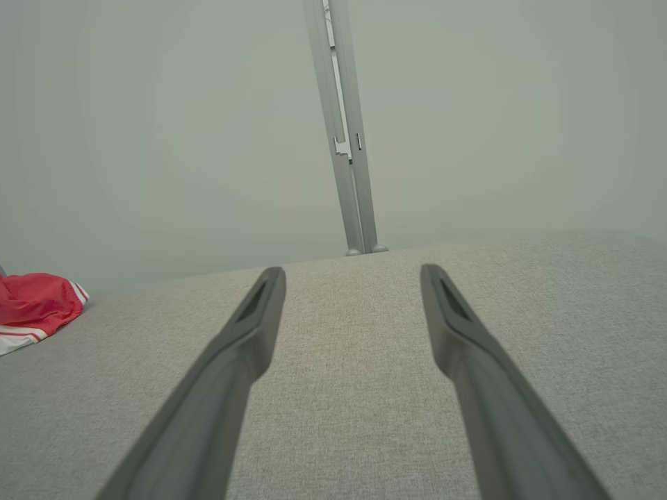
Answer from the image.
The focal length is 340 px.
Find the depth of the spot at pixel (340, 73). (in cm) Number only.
67.8

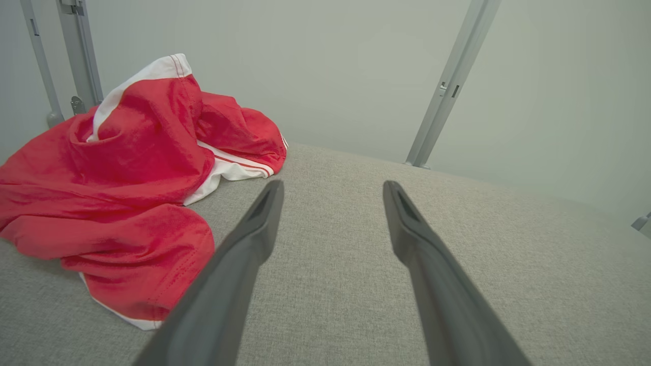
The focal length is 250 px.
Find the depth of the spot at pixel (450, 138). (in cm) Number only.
77.9

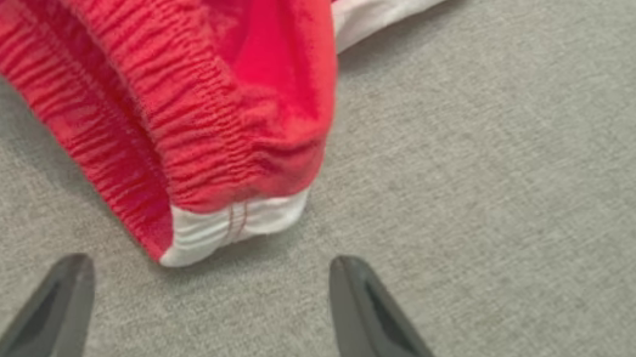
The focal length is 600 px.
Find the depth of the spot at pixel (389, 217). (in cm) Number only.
17.1

